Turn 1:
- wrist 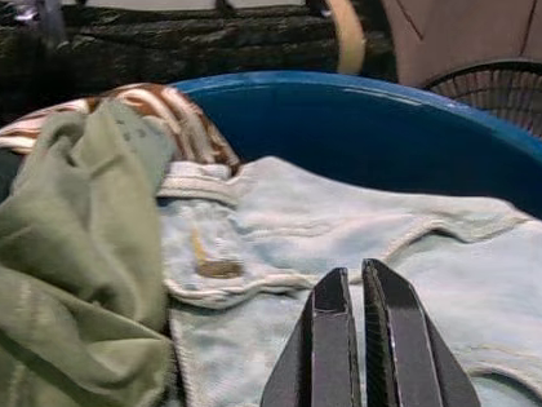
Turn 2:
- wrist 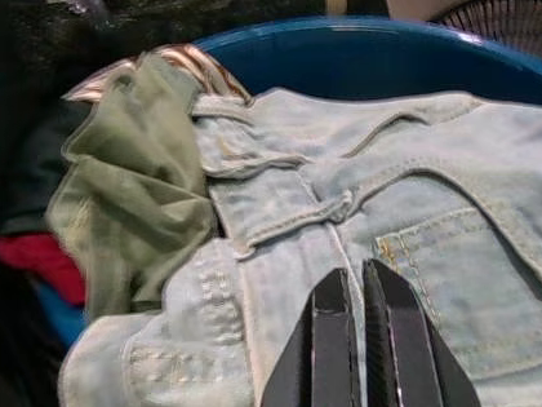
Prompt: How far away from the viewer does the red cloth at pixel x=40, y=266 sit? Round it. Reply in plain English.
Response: About 22 cm from the camera.

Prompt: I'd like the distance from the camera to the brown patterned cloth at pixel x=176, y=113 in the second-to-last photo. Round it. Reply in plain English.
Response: 27 cm from the camera.

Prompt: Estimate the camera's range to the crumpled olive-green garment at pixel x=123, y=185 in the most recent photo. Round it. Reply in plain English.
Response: The depth is 24 cm.

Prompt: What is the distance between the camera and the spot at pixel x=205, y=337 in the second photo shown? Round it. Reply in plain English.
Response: Somewhere near 17 cm.

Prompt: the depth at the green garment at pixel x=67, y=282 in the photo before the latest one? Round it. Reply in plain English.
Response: Depth: 16 cm.

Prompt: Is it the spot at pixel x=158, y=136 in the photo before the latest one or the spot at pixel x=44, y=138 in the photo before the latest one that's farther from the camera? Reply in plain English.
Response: The spot at pixel x=158, y=136 in the photo before the latest one, it's more distant.

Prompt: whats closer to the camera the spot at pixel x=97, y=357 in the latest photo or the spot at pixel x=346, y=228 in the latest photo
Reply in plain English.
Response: The spot at pixel x=97, y=357 in the latest photo is closest.

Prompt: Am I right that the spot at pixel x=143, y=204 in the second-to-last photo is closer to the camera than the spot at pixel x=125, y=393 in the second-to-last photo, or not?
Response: no

